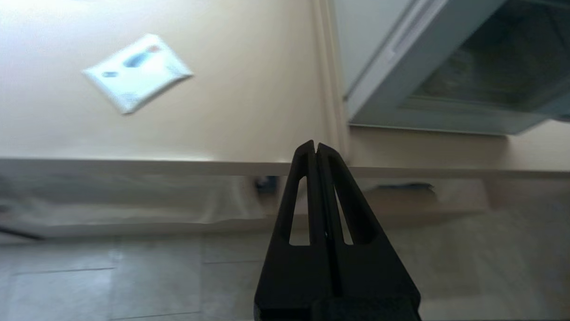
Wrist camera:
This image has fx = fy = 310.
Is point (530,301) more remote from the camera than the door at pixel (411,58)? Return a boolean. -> true
